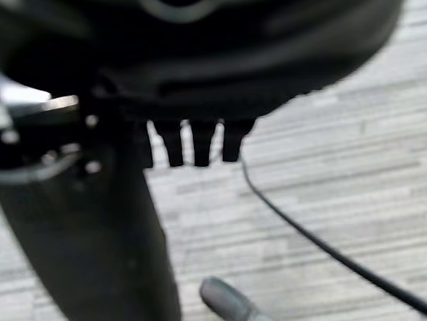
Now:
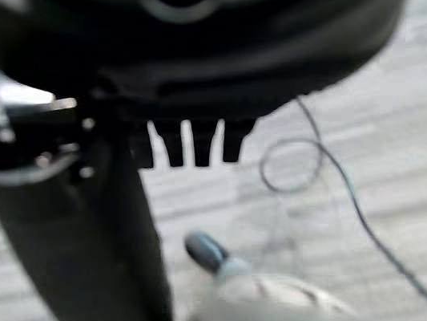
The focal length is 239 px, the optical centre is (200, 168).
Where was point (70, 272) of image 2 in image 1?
on the gripper
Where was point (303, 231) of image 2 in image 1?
[193, 210]
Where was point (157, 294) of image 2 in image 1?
on the gripper
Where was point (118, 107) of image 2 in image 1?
on the gripper
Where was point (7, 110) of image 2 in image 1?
on the gripper
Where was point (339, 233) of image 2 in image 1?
[222, 212]
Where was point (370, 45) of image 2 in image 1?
on the gripper
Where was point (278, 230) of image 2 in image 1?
[172, 209]
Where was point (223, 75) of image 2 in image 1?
on the gripper
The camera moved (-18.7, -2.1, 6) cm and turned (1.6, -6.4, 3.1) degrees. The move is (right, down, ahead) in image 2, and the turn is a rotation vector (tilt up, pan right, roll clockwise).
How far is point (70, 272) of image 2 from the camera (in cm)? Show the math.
Match in image 1: it moves with the camera, so can't triangulate
Depth ≈ 6.7 cm
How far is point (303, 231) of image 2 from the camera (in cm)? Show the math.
Match in image 1: (193, 210)
Lens distortion: small
Corrected for the turn = (193, 210) rotated by (-1.6, 6.4, -3.1) degrees = (222, 217)
Shift in x = 222 - 303 = -81 px
Pixels from centre = 222 - 200 = 22 px
Depth = (focal length × move right - pixels from centre × move ahead) / shift = (239 × (-18.7) - 22 × 6) / (-81) = (-4469.3 - 132) / (-81) = -4601.3 / (-81) = 56.8 cm
